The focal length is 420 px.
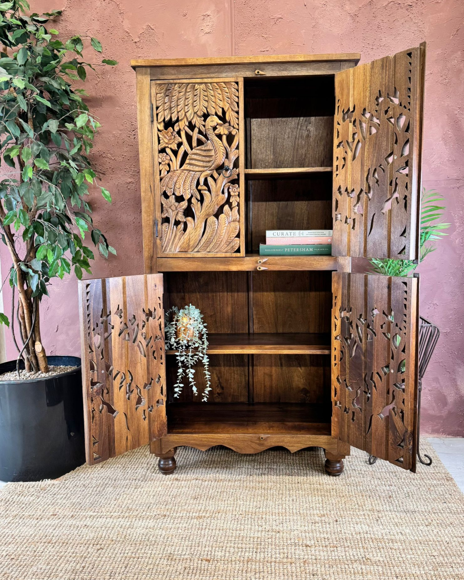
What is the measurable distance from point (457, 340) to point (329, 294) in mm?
833

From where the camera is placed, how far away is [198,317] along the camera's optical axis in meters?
2.31

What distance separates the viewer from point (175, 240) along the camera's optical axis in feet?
6.98

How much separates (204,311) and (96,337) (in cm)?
80

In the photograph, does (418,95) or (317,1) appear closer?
(418,95)

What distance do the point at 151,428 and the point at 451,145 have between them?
229 centimetres

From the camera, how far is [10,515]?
1.91 meters

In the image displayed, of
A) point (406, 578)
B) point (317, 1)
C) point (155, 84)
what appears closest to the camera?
point (406, 578)

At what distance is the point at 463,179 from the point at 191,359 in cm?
188

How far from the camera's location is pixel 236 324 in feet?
8.43

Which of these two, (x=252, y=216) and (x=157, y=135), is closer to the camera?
(x=157, y=135)

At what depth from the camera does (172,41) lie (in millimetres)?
2494

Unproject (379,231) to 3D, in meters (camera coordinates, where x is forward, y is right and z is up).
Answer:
(1.86, 0.65, 0.26)

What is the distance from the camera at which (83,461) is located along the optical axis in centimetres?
235

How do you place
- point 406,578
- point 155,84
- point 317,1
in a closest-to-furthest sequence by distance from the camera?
1. point 406,578
2. point 155,84
3. point 317,1

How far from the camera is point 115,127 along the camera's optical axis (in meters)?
2.57

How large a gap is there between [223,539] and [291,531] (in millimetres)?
286

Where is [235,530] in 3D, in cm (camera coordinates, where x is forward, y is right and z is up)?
(178, 1, -101)

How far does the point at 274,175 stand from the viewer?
2234 mm

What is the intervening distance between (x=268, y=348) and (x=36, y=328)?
1.27 meters

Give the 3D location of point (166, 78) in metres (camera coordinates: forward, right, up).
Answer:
(2.05, -0.32, 1.02)

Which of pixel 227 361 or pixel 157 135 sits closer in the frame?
pixel 157 135

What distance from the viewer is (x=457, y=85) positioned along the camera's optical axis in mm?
2410
